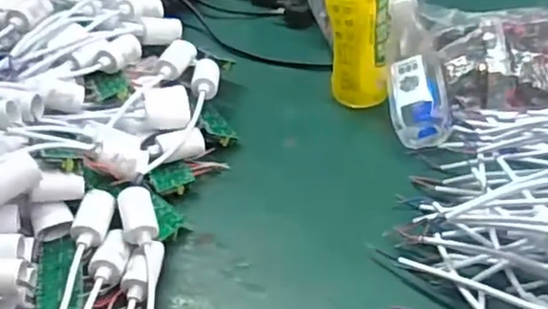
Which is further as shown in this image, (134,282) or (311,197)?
(311,197)

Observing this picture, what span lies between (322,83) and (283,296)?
1.002ft

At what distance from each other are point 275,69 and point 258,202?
227 millimetres

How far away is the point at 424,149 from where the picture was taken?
620mm

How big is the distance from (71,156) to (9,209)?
0.067 m

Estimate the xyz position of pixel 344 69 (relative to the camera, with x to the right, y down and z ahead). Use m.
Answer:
(0.075, -0.090, 0.669)

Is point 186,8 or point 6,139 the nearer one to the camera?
point 6,139

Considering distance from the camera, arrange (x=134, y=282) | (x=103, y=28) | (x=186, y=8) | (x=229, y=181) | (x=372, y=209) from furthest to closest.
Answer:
1. (x=186, y=8)
2. (x=103, y=28)
3. (x=229, y=181)
4. (x=372, y=209)
5. (x=134, y=282)

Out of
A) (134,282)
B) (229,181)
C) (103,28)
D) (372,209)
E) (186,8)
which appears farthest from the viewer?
(186,8)

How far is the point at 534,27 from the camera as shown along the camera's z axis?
2.204 ft

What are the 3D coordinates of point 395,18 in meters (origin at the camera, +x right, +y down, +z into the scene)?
(0.134, -0.149, 0.696)

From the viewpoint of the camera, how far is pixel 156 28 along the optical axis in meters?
0.697

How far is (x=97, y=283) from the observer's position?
20.10 inches

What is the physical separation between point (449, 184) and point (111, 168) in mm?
308

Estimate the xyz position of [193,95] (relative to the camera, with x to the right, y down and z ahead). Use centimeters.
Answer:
(-8.5, -6.2, 67.6)

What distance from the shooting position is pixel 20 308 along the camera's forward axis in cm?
50.1

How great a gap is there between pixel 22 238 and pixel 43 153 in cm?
7.3

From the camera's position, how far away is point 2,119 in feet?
1.766

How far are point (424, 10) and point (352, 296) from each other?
38.9 cm

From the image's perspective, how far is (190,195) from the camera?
2.029 ft

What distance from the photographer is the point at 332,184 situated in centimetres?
60.7

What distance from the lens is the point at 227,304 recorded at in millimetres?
515
